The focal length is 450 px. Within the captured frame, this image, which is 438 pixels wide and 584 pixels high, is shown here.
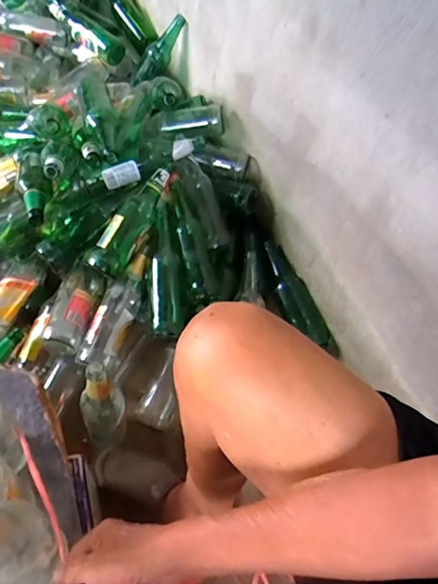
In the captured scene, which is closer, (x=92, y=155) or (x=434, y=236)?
(x=434, y=236)

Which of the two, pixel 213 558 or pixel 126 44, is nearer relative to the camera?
pixel 213 558

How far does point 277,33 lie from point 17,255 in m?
0.70

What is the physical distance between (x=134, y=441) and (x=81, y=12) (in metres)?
1.19

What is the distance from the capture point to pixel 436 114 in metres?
0.57

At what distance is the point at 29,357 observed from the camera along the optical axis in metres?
0.86

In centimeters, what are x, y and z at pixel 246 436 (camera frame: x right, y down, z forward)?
(2.5, 13.2, 41.3)

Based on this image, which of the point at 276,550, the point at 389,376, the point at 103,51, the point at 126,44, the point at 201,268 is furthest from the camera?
the point at 126,44

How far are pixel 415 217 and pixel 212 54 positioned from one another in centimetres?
70.5

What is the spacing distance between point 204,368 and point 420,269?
0.42 meters

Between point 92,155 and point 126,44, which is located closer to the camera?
point 92,155

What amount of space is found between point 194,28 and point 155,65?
6.31 inches

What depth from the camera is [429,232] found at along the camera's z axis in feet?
2.07

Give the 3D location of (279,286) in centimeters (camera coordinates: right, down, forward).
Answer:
(13.1, -1.3, 97.4)

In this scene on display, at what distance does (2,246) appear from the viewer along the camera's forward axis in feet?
3.01

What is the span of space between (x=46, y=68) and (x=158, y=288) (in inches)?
34.31

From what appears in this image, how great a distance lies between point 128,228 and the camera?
35.27 inches

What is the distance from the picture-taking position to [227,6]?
0.95 metres

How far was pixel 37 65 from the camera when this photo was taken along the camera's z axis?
129.0cm

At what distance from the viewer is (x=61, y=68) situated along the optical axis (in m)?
1.33

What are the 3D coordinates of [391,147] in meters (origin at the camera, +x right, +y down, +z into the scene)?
(0.248, -0.208, 0.646)

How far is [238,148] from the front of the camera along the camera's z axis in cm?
110.6

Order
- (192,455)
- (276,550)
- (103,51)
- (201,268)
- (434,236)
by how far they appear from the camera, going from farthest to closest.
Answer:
(103,51)
(201,268)
(434,236)
(192,455)
(276,550)
